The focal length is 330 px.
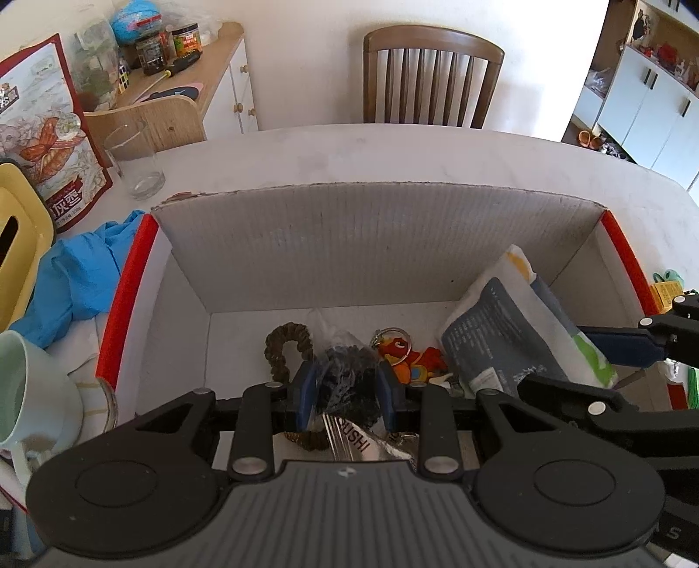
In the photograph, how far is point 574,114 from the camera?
2012 mm

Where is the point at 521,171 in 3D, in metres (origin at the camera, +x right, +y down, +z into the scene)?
(0.220, -0.151, 0.348)

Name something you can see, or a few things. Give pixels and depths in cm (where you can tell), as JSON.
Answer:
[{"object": "cardboard box", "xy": [376, 245], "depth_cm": 18.8}, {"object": "bench", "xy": [437, 153], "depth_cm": 35.5}, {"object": "braided cord", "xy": [280, 345]}, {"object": "orange keychain toy", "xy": [406, 354], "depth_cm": 20.8}, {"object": "silvery packet", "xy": [354, 441], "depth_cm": 12.6}]

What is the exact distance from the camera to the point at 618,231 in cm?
14.9

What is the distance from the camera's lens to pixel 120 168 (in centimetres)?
27.2

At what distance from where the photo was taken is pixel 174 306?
0.567 ft

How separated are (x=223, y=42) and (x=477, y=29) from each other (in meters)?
0.780

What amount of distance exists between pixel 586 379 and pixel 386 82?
97.8cm

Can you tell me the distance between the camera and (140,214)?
268 mm

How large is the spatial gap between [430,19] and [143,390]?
1.113m

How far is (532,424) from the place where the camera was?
75mm

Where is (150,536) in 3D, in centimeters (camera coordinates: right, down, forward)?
(-3.3, 4.1, 3.6)

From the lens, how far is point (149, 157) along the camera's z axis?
0.290 m

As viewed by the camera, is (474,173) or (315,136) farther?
(315,136)

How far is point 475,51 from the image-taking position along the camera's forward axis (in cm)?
73.0

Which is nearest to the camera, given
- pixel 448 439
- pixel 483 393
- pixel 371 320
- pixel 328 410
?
pixel 448 439

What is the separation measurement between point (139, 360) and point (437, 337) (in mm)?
184

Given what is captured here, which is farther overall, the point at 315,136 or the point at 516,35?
the point at 516,35
